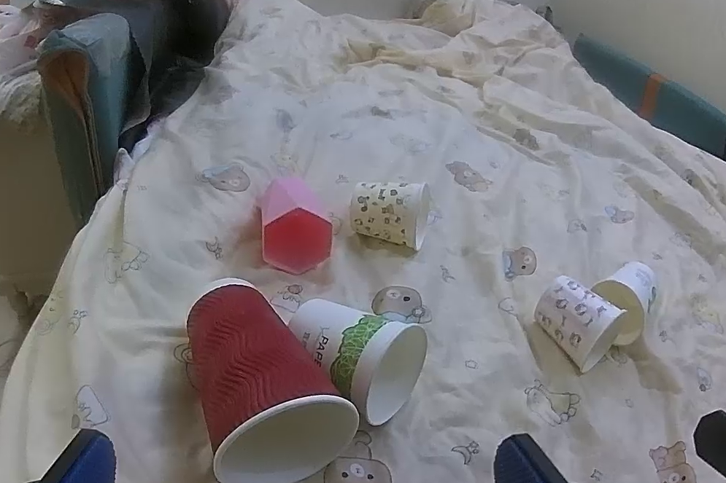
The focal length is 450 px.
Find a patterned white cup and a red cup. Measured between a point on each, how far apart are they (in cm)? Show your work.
Patterned white cup: at (582, 321), depth ≈ 32.7 cm
Red cup: at (278, 419), depth ≈ 22.0 cm
Offset across the image ≈ 25.2 cm
Depth offset = 32.7 - 22.0 = 10.7 cm
Distance = sqrt(offset across the image^2 + depth offset^2) = sqrt(25.2^2 + 10.7^2) = 27.4 cm
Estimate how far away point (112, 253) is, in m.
0.345
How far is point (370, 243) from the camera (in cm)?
44.6
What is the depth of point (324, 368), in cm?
28.5
